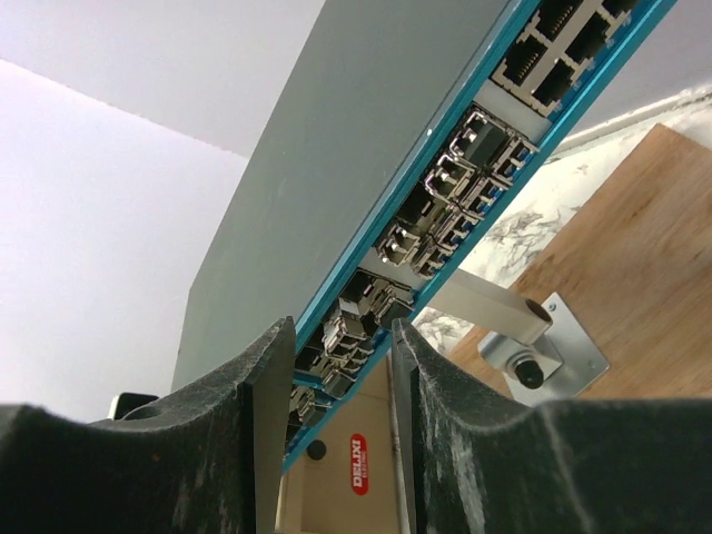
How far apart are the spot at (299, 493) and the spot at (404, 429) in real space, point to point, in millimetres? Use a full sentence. As the crow flies, the spot at (299, 493) to the spot at (404, 429) is 433 mm.
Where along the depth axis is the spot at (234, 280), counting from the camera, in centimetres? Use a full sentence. The estimated depth of the spot at (234, 280) from the camera is 30.7 cm.
